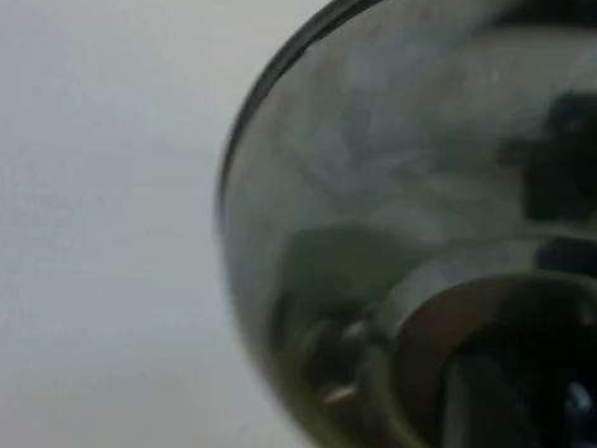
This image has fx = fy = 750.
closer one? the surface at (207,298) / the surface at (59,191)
The surface at (59,191).
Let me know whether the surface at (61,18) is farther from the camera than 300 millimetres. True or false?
True.
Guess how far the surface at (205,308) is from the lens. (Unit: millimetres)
About 514 millimetres.
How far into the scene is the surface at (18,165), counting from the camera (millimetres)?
About 400 millimetres.
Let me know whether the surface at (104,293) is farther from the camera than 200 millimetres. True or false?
True.
